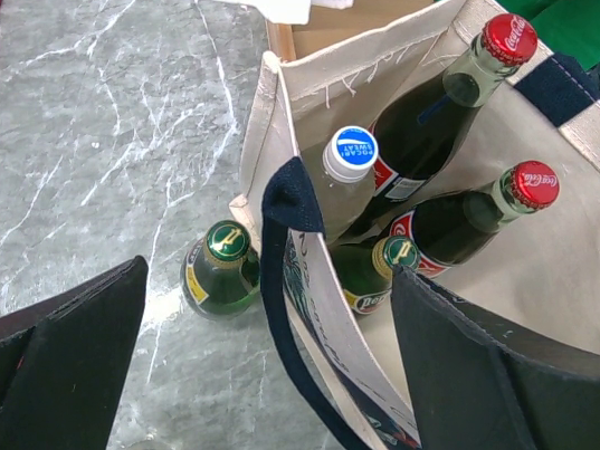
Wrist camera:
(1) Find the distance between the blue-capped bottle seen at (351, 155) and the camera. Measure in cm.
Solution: 26.5cm.
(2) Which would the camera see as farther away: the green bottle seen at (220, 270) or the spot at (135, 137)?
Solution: The spot at (135, 137).
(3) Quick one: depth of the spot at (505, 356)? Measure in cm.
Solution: 7.6cm.
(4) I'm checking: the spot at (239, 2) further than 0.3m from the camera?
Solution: No.
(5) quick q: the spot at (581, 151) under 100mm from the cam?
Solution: No.
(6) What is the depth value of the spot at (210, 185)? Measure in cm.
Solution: 46.0cm.
